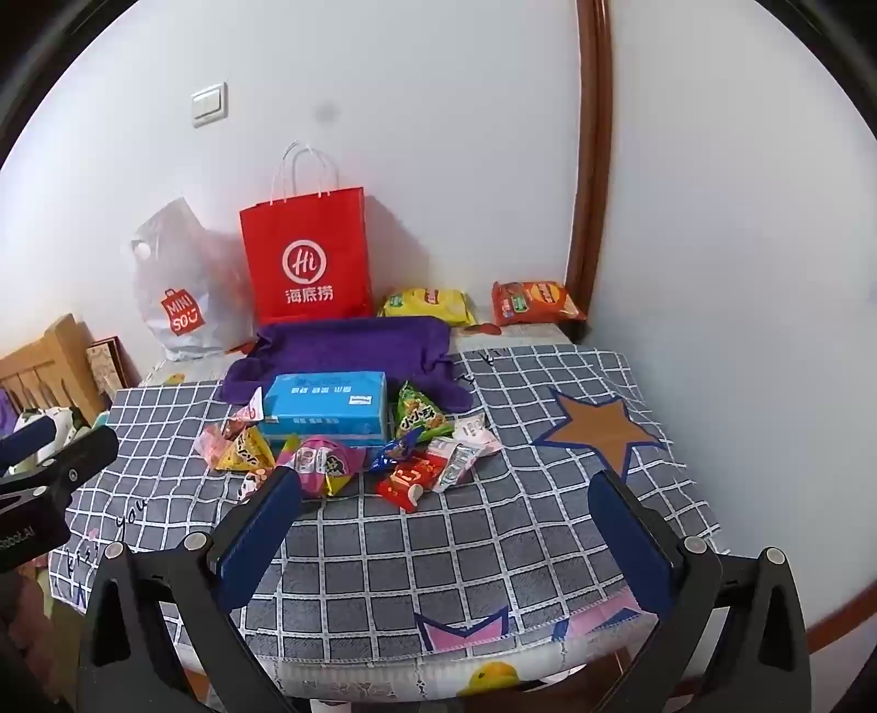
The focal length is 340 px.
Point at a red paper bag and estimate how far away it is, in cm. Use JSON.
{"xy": [306, 246], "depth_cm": 53.2}
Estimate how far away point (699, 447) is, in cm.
40.9
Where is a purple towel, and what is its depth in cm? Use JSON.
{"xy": [403, 347], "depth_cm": 57.8}
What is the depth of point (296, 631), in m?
0.206
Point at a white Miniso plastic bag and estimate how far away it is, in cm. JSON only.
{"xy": [193, 290], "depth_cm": 48.4}
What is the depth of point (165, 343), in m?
0.526
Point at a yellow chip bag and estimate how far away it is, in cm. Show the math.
Location: (445, 305)
Opposite edges: (387, 298), (469, 310)
Span in pixels = sqrt((469 - 387)**2 + (310 - 298)**2) = 83 px
Real span ~ 16.3 cm
Depth = focal length * real span / span in pixels = 340 * 16.3 / 83 = 66.8 cm
